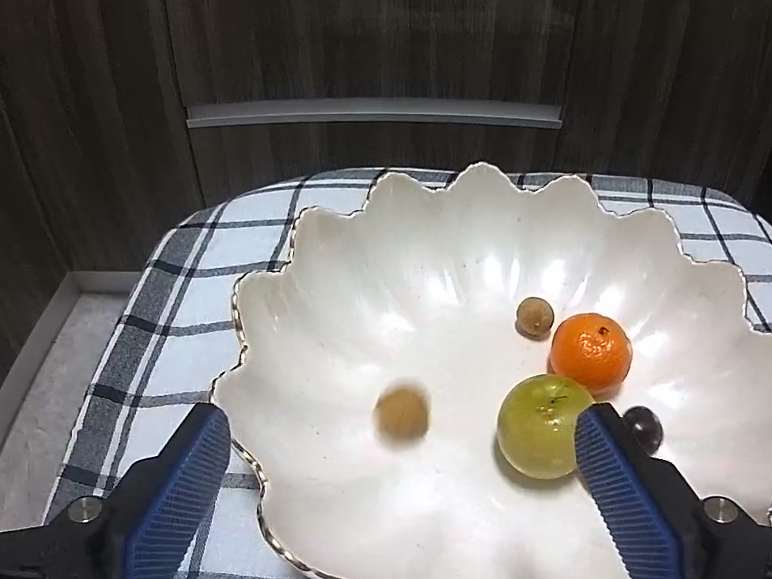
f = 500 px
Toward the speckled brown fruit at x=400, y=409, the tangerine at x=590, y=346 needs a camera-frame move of 9.7 cm left, 2.7 cm down and 1.0 cm back.
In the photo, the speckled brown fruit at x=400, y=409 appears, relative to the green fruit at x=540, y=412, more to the left.
